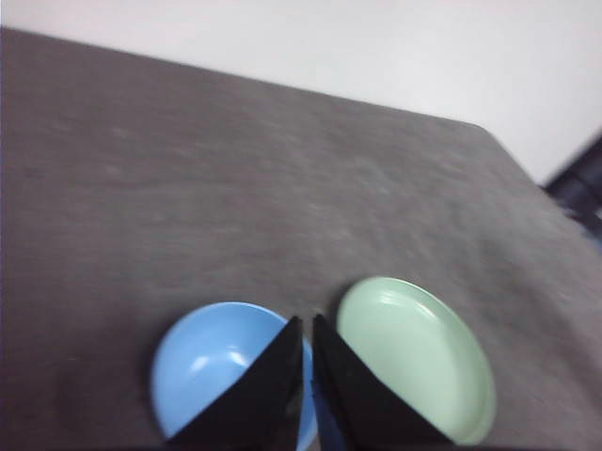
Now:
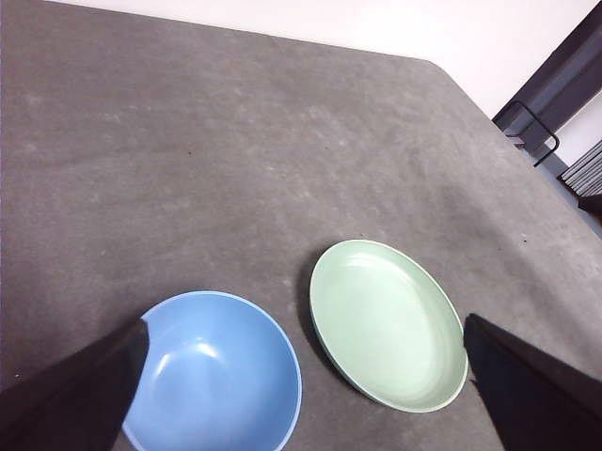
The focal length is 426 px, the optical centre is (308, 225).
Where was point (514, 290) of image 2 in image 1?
[551, 351]
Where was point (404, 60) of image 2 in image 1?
[452, 122]
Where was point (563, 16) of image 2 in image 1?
out of view
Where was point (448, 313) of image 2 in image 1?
[477, 361]
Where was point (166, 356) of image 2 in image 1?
[200, 359]
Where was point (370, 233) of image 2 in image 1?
[404, 274]
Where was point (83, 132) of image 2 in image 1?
[156, 161]
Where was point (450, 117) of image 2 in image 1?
[494, 178]
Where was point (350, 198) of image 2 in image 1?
[387, 242]
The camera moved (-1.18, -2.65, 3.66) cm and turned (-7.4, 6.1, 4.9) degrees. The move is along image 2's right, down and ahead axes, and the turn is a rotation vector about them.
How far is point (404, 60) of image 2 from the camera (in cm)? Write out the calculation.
Match in image 1: (452, 122)
Lens distortion: small
With the camera's turn undone = (452, 122) rotated by (7.4, -6.1, -4.9) degrees = (396, 55)
Shift in x = 396 − 404 = -8 px, too small to triangulate
Depth ≈ 105.6 cm
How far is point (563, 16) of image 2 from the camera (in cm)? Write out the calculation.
Match in image 1: out of view, so can't triangulate
Depth ≈ 129.0 cm
